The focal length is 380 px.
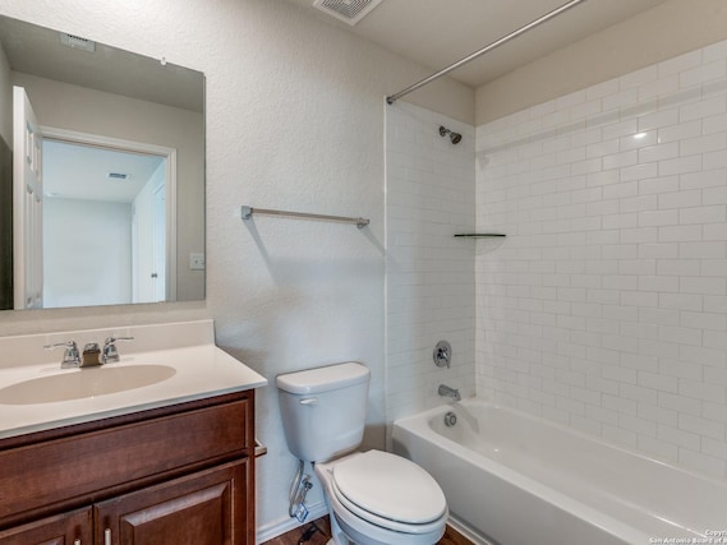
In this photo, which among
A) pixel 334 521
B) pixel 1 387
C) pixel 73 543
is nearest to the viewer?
pixel 73 543

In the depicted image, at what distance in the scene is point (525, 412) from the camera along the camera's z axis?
228cm

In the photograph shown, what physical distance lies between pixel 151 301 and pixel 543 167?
82.7 inches

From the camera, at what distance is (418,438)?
1.94m

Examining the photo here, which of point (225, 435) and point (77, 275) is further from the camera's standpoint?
point (77, 275)

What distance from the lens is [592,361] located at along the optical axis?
79.3 inches

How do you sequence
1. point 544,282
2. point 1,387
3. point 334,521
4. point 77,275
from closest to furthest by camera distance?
point 1,387 < point 77,275 < point 334,521 < point 544,282

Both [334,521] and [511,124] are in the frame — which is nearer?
[334,521]

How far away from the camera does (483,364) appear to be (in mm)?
2500

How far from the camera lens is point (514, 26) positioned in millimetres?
1924

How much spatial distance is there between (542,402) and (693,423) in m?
0.66

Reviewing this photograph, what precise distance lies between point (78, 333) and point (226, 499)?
2.40 ft

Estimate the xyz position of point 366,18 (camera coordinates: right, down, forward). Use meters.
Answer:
(0.01, -1.20, 1.81)

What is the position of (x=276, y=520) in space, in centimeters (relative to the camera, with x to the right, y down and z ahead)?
(-39, 111, 170)

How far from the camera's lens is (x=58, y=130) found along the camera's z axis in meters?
1.24

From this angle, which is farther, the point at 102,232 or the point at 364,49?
the point at 364,49

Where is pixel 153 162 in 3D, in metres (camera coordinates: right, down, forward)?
(-0.80, -0.42, 1.44)

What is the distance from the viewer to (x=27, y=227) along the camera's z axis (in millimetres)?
1187

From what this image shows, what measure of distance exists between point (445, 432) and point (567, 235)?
1.29 m

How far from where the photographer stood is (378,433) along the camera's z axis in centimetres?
206

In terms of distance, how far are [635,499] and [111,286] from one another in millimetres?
2409

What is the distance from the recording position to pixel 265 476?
1.67 m

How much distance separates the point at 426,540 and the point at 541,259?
158cm
